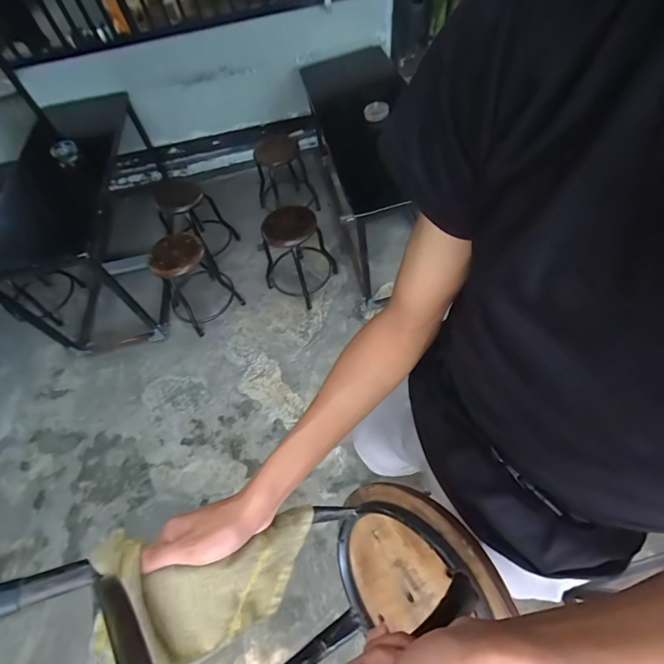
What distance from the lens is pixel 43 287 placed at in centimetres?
181.0

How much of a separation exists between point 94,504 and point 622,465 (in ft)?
5.397

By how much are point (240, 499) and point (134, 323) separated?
159.7cm

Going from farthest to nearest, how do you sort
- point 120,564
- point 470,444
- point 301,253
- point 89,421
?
point 301,253
point 89,421
point 470,444
point 120,564

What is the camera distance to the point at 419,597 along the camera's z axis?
42.5cm

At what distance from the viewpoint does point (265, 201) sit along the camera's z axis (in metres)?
2.337

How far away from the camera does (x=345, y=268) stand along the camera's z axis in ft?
6.415

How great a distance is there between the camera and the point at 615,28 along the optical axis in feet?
0.527

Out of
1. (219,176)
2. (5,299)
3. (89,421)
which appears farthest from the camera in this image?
(219,176)

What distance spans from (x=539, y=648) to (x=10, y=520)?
1785 millimetres

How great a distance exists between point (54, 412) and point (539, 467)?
1.854 m

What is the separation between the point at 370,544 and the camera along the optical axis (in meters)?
0.481

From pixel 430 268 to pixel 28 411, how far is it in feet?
6.142

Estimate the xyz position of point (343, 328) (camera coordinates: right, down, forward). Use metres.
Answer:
(0.056, -0.018, 1.779)

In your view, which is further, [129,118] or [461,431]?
[129,118]

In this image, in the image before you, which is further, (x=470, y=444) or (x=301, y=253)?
(x=301, y=253)

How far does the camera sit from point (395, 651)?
262mm

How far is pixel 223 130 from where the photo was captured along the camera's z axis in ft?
7.355

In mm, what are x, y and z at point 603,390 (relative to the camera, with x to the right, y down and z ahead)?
(158, 34, 210)

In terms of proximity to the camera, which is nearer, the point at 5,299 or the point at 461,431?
the point at 461,431

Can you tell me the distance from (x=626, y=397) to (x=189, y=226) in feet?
6.209

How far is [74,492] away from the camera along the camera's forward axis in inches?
53.68

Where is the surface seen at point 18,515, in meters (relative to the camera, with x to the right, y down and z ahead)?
(-1.159, 0.676, 1.340)
